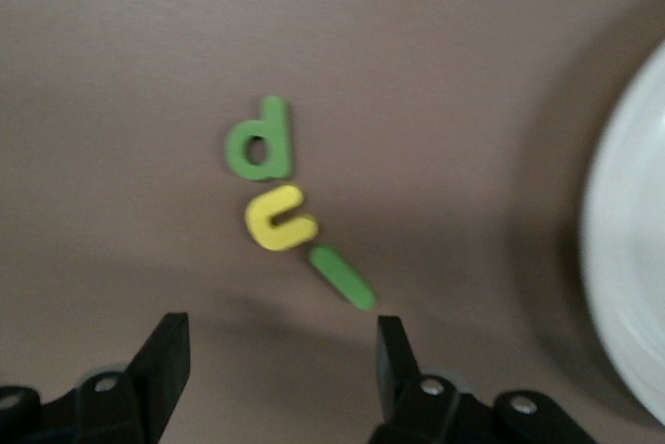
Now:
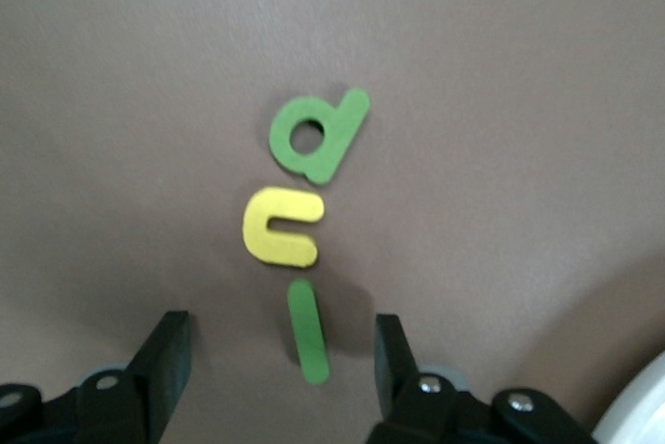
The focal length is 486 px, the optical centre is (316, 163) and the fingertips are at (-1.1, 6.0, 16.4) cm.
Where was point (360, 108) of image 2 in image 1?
[278, 109]
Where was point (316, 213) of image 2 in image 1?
[298, 198]
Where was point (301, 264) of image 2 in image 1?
[310, 237]
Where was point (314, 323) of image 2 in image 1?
[345, 270]
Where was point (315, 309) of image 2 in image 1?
[337, 260]
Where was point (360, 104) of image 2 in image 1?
[276, 106]
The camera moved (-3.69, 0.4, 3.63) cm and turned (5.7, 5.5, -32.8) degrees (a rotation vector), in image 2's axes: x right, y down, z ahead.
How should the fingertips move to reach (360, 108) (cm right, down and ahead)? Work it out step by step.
In image 1: (278, 109)
Lens distortion: small
Corrected for the turn = (278, 109) rotated by (-5.7, -5.5, 32.8) degrees = (256, 130)
Disparity in x = 256 - 360 = -104 px
Pixels from centre = 256 - 316 = -60 px
Depth = (focal length * move right - pixels from centre * move ahead) / disparity = (486 * (-3.69) - (-60) * 3.63) / (-104) = (-1793.34 - (-217.8)) / (-104) = -1575.54 / (-104) = 15.1 cm
Right of the camera = (x - centre x) * depth / focal length = (360 - 316) * 15.1 / 486 = 1.4 cm
Down from the camera = (y - centre y) * depth / focal length = (108 - 163) * 15.1 / 486 = -1.7 cm
Offset = (right, down, depth) - fingertips = (1.4, -1.7, 15.1) - (-1.1, 6.0, 16.4) = (2.5, -7.7, -1.3) cm
Between the fingers? no
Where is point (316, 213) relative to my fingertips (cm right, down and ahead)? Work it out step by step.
In image 1: (298, 198)
Lens distortion: small
Corrected for the turn = (298, 198) rotated by (-5.7, -5.5, 32.8) degrees = (223, 216)
Disparity in x = 223 - 316 = -93 px
Pixels from centre = 223 - 316 = -93 px
Depth = (focal length * move right - pixels from centre * move ahead) / disparity = (486 * (-3.69) - (-93) * 3.63) / (-93) = (-1793.34 - (-337.59)) / (-93) = -1455.75 / (-93) = 15.7 cm
Right of the camera = (x - centre x) * depth / focal length = (316 - 316) * 15.7 / 486 = 0.0 cm
Down from the camera = (y - centre y) * depth / focal length = (213 - 163) * 15.7 / 486 = 1.6 cm
Offset = (right, down, depth) - fingertips = (0.0, 1.6, 15.7) - (-1.1, 6.0, 16.4) = (1.1, -4.4, -0.7) cm
Between the fingers? no
